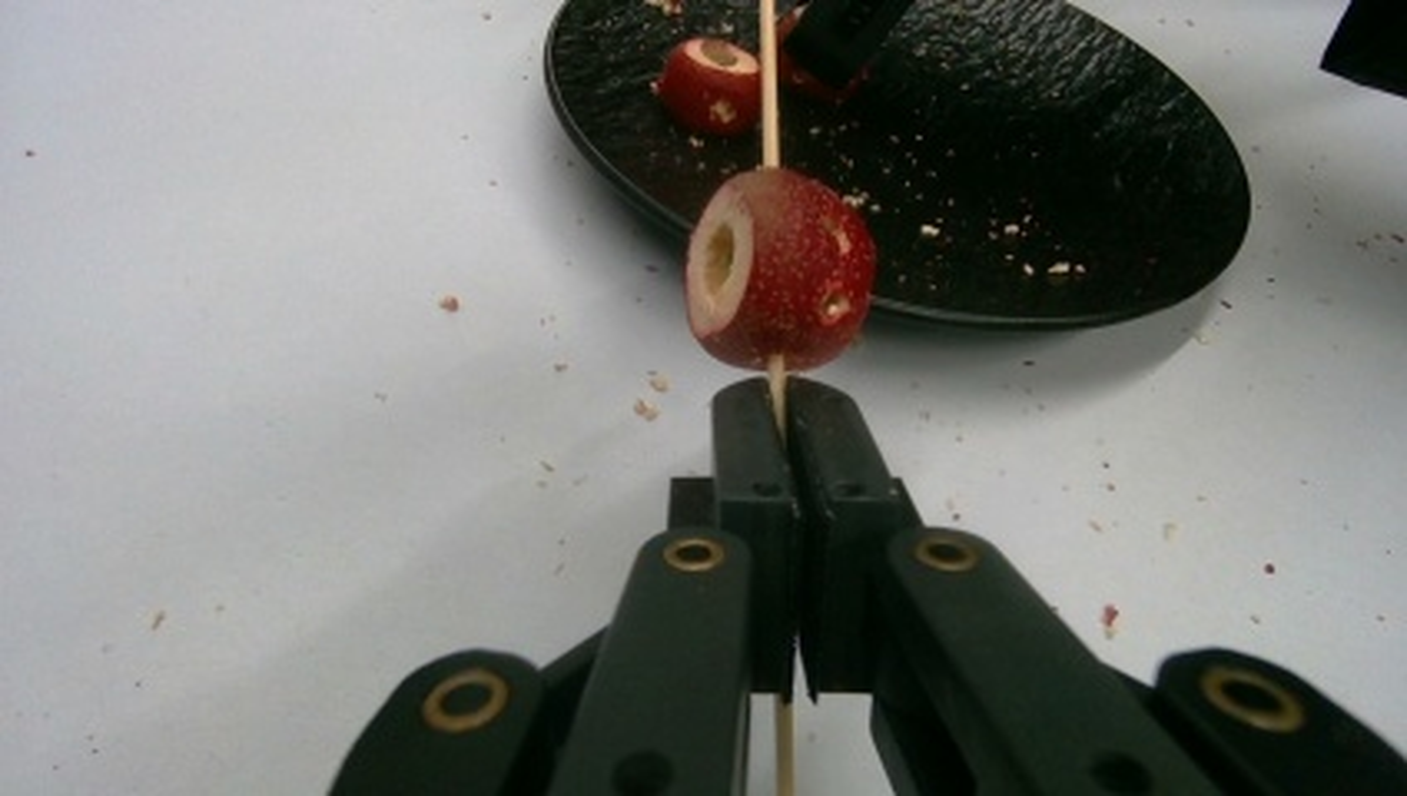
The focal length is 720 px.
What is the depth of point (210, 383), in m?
0.15
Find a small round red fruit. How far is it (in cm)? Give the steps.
Location: (778, 273)
Edges: (688, 270), (874, 270)
Apparent size = 874 − 688 = 186 px
True size ≈ 2.5 cm
Depth = focal length × true size / apparent size = 720 × 2.5 / 186 = 9.7 cm
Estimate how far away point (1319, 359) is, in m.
0.20
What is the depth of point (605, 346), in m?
0.17
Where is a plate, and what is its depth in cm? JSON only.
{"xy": [1033, 157], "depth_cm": 22.4}
